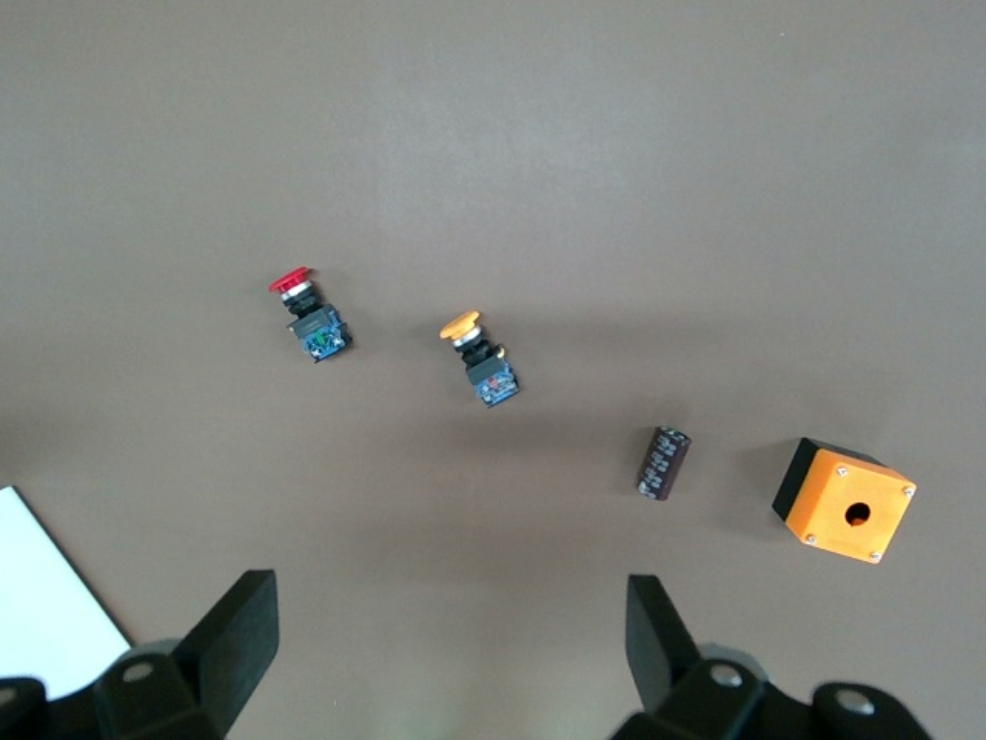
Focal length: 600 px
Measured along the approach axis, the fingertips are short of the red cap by thirty-six centimetres.
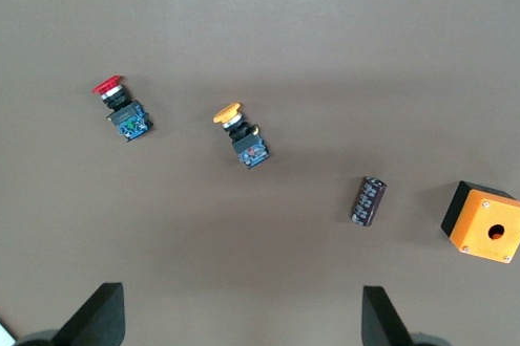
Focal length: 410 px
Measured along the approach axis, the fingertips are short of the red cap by thirty-five centimetres.
